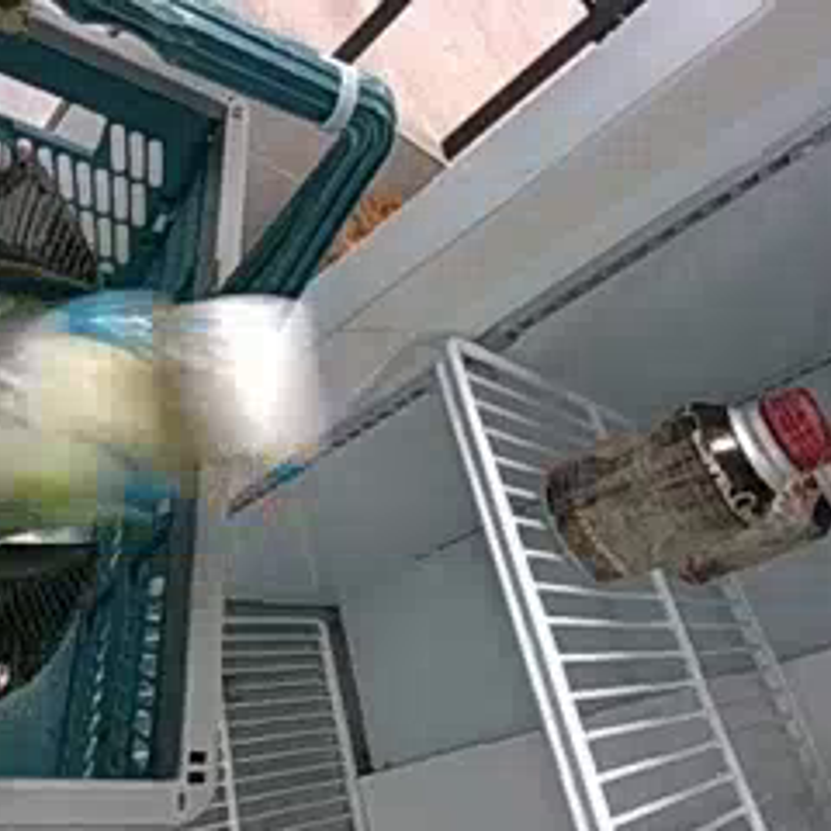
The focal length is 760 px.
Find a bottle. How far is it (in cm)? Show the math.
Location: (669, 489)
Edge pixels: (567, 543), (821, 416)
Apparent span = √((821 - 567)² + (543 - 416)²) = 284 px
True span ≈ 12.5 cm
Depth = focal length × true span / apparent span = 760 × 12.5 / 284 = 33.5 cm
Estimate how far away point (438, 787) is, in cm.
73.0
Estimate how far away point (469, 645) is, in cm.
75.2
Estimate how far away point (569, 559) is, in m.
0.380
